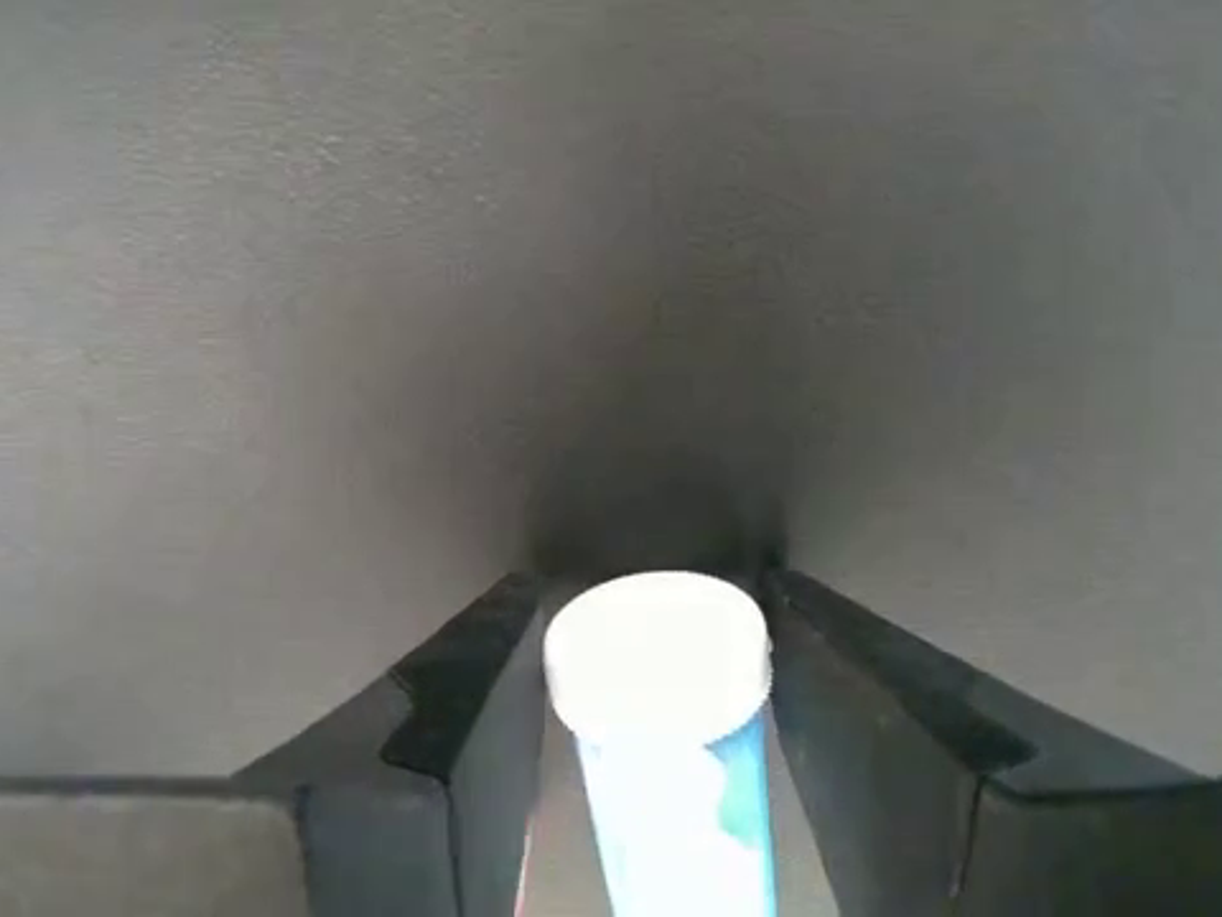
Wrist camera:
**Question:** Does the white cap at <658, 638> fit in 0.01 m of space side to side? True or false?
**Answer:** False

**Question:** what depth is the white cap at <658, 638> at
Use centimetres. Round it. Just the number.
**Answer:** 9

